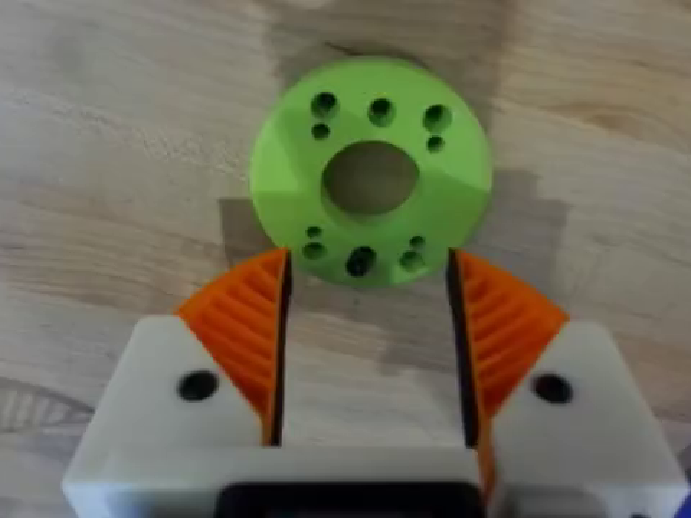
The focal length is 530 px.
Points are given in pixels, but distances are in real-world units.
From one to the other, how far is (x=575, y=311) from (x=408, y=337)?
8.0cm

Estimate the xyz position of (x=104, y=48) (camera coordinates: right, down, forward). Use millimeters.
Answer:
(-84, -74, 186)

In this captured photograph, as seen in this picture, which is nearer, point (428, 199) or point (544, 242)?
point (428, 199)

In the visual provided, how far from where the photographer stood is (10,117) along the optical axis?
19.9 centimetres

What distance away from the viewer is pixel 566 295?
0.242 m

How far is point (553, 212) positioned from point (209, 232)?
5.73 inches

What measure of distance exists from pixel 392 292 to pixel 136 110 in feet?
0.423

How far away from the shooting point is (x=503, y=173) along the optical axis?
0.690 ft

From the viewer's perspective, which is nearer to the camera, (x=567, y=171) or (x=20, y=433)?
(x=567, y=171)

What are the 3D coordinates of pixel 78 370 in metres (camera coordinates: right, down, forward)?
(-0.129, 0.054, 0.262)

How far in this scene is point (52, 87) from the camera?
0.193m

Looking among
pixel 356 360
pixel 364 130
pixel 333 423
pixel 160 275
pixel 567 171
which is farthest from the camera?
pixel 333 423

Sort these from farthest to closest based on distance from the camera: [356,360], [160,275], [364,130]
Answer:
[356,360] > [160,275] > [364,130]

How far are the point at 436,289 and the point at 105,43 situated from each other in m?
0.163

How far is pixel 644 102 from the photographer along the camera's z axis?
0.642 ft

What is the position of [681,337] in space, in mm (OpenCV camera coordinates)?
(168, 39, 256)

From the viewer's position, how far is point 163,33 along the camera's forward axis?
0.603 feet

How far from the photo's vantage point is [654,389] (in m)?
0.274

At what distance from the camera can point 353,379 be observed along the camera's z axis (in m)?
0.268

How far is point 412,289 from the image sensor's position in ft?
0.786

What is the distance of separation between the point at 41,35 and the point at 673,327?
11.62 inches

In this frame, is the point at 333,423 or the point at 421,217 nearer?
the point at 421,217

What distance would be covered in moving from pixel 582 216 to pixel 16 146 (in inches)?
8.96
